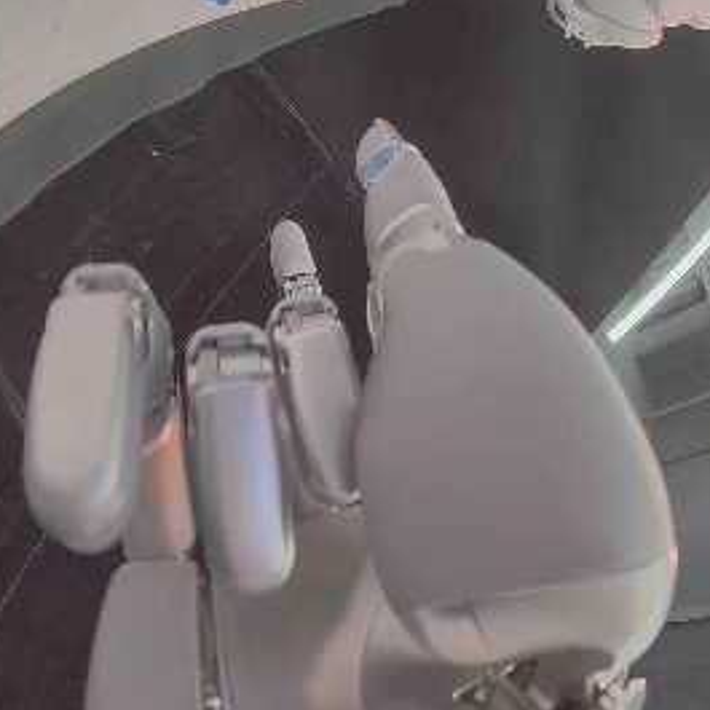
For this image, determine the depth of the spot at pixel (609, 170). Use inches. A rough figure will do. 33 inches
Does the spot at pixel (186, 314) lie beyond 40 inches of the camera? no
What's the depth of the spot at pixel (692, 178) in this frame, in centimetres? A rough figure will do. 78 centimetres
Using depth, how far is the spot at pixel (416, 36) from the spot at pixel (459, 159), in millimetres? 296 millimetres
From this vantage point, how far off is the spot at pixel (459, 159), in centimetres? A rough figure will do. 91 centimetres
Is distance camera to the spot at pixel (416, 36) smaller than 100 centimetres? yes
